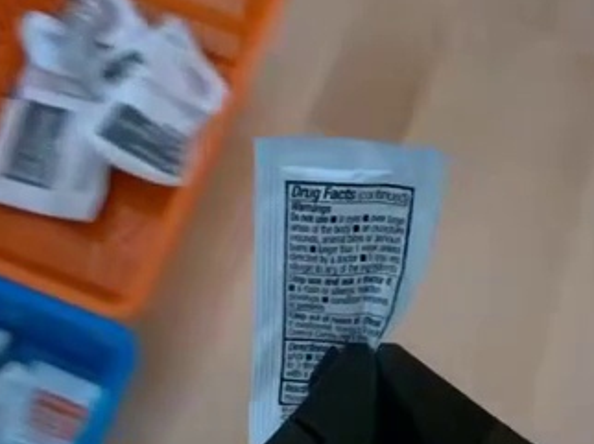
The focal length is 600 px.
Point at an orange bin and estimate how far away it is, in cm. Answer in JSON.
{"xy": [93, 262], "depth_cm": 25.3}
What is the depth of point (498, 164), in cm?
29.0
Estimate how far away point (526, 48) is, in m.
0.310
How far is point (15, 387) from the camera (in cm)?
22.6
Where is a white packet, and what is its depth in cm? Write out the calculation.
Pixel: (43, 175)
Edge pixels: (33, 212), (61, 107)
Size in the image = sqrt((61 - 33)^2 + (212 - 107)^2) = 109 px
Real size ≈ 4.7 cm
Depth = focal length * real size / size in the image = 600 * 4.7 / 109 = 25.9 cm
